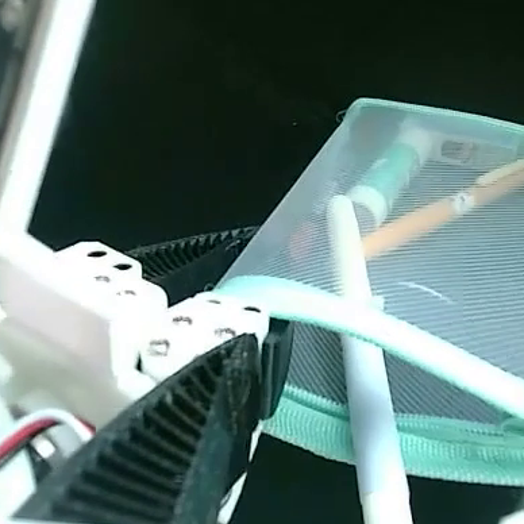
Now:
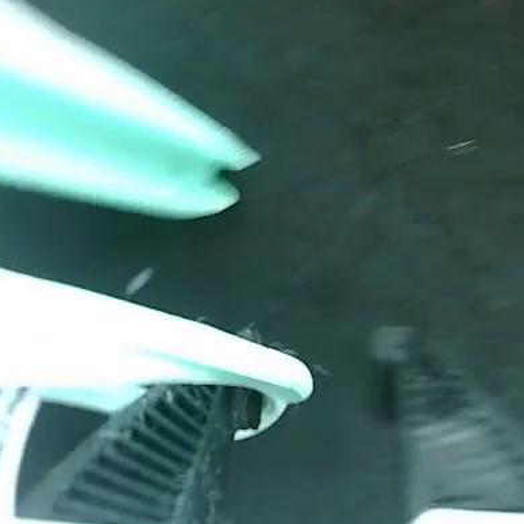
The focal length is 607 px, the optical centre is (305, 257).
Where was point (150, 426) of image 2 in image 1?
on the gripper
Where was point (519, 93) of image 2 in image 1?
out of view
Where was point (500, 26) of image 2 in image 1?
out of view
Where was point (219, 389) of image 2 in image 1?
on the gripper
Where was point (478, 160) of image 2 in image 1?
out of view
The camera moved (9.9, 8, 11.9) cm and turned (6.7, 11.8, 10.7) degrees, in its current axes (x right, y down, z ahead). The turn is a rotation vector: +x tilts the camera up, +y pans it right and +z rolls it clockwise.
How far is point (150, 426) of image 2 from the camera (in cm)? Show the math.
In image 1: it moves with the camera, so can't triangulate
Estimated depth ≈ 10.3 cm
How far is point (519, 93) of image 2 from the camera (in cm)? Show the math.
In image 1: out of view, so can't triangulate
Estimated depth ≈ 21.1 cm
